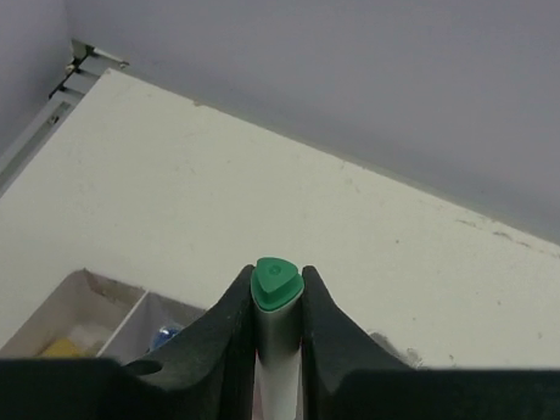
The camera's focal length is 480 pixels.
Q: Tell me if the marker at (276, 354) is nearer to the camera than 70 millimeters. Answer yes or no.
A: no
Q: Would the surface at (554, 259) be more than 200 millimeters from the camera in this shot? Answer yes or no.
A: yes
Q: what is distance of the surface at (50, 167) to the camera
I need it in mm.
A: 386 millimeters
Q: please estimate depth for the surface at (152, 309)
I need it in mm.
A: 254 millimeters
Q: From where this photo was taken, how far away is the surface at (508, 256)? I need it in mm.
A: 451 millimeters
Q: the surface at (238, 208) further than 1000 millimeters from cam
Answer yes or no.
A: no
Q: Quick one: depth of the surface at (216, 94)? I need it in mm.
A: 492 millimeters
